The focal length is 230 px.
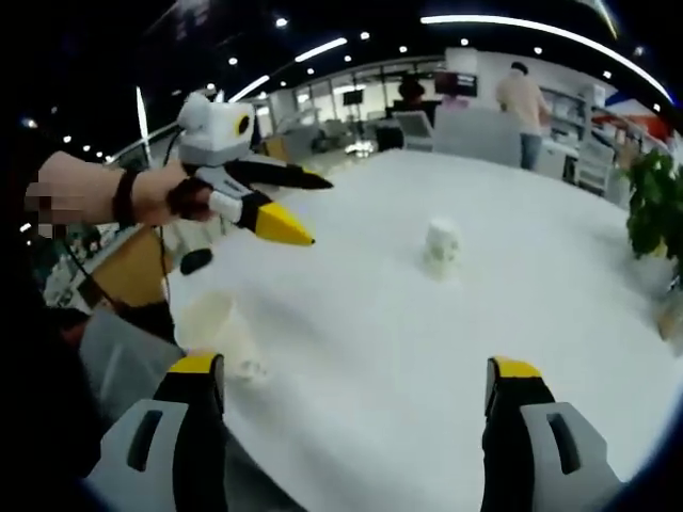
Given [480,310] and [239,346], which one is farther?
[480,310]

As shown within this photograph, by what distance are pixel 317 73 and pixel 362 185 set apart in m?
5.80

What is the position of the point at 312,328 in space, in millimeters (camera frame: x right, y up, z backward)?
(-54, -90, -287)

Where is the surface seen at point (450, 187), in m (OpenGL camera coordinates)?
(0.289, 0.215, -0.604)

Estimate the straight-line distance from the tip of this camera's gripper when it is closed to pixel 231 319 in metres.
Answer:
0.12

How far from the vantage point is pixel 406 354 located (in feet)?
0.78

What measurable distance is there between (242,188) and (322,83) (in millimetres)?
6132

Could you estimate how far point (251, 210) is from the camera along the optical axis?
15.9cm

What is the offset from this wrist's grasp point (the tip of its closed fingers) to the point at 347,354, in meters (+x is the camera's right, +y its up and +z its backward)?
(-0.018, -0.056, -0.121)

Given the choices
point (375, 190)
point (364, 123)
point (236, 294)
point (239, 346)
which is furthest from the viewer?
point (364, 123)

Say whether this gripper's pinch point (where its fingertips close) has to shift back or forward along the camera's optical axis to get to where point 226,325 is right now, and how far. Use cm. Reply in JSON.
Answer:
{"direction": "forward", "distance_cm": 3.4}

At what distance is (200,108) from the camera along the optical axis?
0.441 feet

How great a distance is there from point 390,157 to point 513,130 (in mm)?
626

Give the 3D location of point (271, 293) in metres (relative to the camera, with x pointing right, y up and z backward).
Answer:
(-0.133, -0.055, -0.349)

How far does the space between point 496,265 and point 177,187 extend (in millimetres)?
445

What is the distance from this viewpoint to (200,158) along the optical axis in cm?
16.1

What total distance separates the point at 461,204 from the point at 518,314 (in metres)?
0.35

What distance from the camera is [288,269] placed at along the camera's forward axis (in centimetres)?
39.4

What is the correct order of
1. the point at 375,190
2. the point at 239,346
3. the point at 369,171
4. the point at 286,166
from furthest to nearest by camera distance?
the point at 369,171, the point at 375,190, the point at 286,166, the point at 239,346

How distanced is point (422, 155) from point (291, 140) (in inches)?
174.97

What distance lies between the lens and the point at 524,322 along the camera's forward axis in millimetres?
230

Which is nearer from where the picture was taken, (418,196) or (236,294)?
(236,294)

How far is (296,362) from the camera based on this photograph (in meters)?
0.25

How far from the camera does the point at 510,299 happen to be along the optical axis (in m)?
0.27

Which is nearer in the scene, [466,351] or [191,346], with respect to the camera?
[191,346]

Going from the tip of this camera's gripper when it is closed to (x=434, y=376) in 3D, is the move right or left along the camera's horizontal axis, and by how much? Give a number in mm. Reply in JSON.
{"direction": "right", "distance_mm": 76}

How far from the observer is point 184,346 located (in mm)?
146
